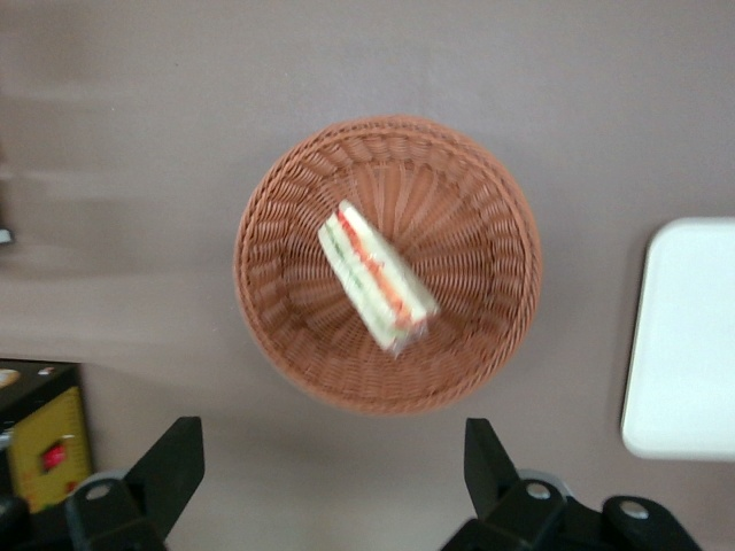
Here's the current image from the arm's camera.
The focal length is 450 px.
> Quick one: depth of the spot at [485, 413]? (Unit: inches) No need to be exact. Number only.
20
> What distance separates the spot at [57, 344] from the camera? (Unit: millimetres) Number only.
528
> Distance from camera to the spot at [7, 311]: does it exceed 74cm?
no
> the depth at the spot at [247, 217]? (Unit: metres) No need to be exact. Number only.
0.42
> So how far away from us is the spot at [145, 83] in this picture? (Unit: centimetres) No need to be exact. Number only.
45
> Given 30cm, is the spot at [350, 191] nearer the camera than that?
no
